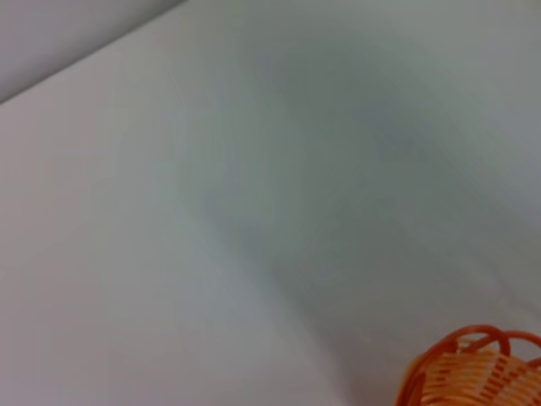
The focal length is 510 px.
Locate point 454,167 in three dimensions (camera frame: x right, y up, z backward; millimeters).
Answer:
(109, 22, -299)

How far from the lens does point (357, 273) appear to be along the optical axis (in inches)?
10.70

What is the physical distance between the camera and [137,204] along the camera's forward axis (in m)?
0.274

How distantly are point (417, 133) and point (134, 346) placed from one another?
196mm

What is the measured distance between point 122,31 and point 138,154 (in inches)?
3.19

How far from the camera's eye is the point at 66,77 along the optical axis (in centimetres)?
29.7

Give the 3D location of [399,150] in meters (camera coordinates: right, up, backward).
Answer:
(0.078, 0.032, -0.300)

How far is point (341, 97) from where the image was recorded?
12.16 inches

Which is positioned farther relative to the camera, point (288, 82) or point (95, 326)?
point (288, 82)

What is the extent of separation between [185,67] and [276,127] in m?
0.066

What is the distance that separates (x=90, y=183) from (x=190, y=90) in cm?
7.9

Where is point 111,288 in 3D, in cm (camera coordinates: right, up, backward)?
(-7.6, -4.2, -25.8)

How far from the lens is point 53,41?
11.26 inches

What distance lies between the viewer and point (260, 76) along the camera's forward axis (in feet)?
1.013

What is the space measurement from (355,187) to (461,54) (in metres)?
0.119

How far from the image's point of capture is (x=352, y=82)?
0.313 m

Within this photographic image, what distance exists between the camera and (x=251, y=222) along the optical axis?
0.906 ft

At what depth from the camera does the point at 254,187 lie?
11.16 inches

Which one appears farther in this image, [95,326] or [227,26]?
[227,26]

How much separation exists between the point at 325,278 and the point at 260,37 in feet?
0.505

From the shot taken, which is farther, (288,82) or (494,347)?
(288,82)
